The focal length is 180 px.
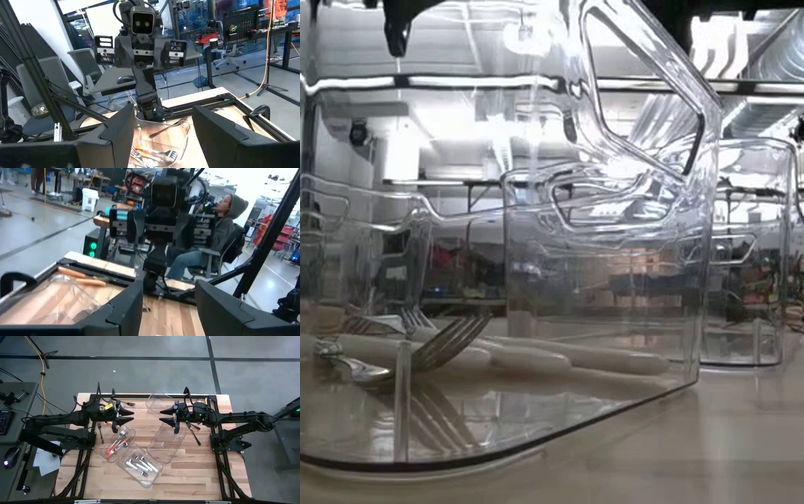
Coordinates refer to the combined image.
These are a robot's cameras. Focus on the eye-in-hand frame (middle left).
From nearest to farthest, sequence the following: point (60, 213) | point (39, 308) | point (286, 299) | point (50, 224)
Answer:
point (39, 308) → point (286, 299) → point (50, 224) → point (60, 213)

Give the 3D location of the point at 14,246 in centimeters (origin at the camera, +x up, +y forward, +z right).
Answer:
(8.2, 258.7, -196.3)

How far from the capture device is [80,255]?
33.86 inches

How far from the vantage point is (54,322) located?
47.1cm

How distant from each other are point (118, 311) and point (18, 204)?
5.592m

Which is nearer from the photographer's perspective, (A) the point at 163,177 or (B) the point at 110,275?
(A) the point at 163,177

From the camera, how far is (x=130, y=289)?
0.090m

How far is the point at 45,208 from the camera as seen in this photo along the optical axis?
15.809ft

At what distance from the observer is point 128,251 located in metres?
2.724

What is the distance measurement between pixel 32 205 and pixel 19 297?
16.897 feet

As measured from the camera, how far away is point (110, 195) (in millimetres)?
5329

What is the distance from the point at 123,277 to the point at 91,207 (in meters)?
5.016

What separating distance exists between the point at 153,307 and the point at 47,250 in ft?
8.669

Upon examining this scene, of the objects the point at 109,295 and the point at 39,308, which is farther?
the point at 109,295

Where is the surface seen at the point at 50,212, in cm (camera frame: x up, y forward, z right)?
(101.5, 461.3, -255.9)

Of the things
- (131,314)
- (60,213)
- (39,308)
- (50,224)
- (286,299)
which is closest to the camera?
(131,314)

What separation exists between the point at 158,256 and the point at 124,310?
23.50 inches

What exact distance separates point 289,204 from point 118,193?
5173 mm

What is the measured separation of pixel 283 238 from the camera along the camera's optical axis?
5.317 metres

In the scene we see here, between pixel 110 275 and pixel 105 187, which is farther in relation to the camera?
pixel 105 187

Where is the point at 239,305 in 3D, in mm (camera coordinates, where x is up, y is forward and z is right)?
(-22, 70, 36)

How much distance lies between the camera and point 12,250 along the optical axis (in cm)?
248.3

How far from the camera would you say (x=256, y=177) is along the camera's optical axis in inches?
185.74
